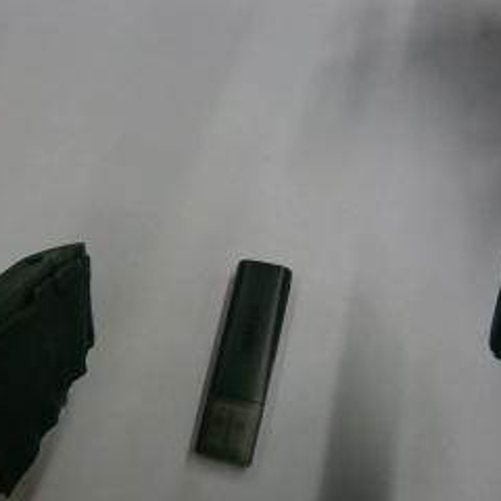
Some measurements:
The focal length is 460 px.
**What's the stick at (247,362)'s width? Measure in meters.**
~0.017 meters

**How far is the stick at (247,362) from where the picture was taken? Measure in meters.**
~0.132 meters

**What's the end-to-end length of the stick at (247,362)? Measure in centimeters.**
~5.9 centimeters

